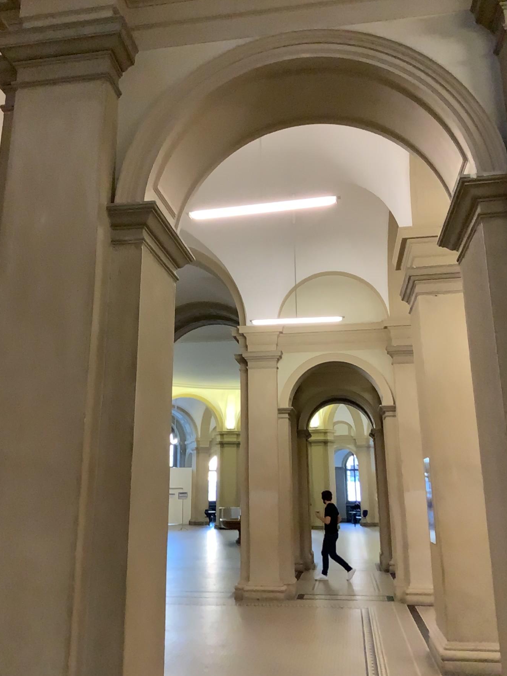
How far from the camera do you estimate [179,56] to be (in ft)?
11.5

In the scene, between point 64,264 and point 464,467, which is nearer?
point 64,264

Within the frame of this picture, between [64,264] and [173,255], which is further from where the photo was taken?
[173,255]

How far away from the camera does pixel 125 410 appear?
3.02 meters

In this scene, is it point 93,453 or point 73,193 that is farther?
point 73,193

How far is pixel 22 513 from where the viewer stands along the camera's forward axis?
279 cm

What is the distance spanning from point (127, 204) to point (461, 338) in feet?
6.77

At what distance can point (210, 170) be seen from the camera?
3996 millimetres

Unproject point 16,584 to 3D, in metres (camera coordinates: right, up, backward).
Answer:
(-1.05, -1.09, -2.72)

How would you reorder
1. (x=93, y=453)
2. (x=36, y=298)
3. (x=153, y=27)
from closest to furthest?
1. (x=93, y=453)
2. (x=36, y=298)
3. (x=153, y=27)

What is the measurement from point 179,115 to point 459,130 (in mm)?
1525

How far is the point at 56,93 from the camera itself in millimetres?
3333

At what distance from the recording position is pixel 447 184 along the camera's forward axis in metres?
3.56

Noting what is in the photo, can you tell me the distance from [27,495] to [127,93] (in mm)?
2283

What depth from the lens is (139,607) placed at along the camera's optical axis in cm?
289

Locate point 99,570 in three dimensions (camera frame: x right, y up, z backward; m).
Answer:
(-0.70, -1.05, -2.79)

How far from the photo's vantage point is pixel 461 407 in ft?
11.6

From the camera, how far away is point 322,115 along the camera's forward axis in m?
3.87

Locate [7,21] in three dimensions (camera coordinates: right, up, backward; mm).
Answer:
(-1418, 1825, -3438)

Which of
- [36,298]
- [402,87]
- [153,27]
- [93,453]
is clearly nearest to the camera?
[93,453]

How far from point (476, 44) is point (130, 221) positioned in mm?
2074

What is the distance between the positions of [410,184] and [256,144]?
107cm

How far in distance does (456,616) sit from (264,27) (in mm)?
3505
